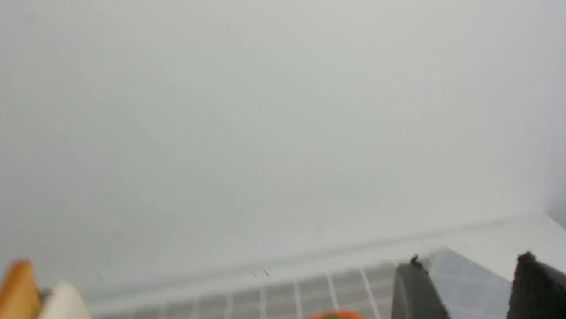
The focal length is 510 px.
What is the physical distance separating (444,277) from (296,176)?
228 millimetres

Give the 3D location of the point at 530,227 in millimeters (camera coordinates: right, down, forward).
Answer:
(342, 95, 717)

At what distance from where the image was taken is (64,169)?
66.5 centimetres

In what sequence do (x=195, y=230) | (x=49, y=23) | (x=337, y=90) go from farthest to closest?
(x=195, y=230)
(x=337, y=90)
(x=49, y=23)

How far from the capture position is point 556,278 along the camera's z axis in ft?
0.33

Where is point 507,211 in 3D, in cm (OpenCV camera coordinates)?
(32.3, 7.6, 74.6)

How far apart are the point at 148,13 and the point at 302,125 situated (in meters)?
0.23

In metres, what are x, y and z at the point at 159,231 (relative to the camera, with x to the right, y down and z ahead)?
(-0.174, 0.102, 0.712)

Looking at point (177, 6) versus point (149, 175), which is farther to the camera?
point (149, 175)

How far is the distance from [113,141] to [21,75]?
130mm

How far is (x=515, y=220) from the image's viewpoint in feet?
2.41

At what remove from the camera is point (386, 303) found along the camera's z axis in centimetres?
61.9

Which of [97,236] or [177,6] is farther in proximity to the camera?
[97,236]

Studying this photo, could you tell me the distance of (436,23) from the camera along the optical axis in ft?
2.05

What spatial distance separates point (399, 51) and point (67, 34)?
1.293 feet

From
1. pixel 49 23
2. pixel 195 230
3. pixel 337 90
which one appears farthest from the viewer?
pixel 195 230

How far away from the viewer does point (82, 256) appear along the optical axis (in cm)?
71.8

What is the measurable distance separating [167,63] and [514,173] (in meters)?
0.49

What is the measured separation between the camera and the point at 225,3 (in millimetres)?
588

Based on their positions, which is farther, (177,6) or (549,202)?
(549,202)

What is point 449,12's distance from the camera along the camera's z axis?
621mm

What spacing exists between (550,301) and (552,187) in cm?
72.8

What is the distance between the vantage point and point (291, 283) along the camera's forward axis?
0.69 m
